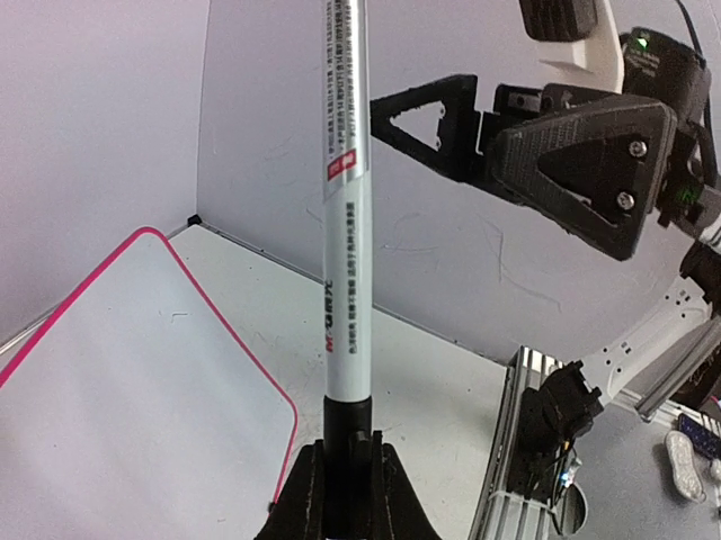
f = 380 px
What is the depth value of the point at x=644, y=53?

156 mm

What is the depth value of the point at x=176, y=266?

346 mm

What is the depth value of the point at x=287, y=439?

424 mm

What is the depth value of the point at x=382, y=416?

514 mm

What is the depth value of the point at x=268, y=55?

587 mm

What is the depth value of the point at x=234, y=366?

384 mm

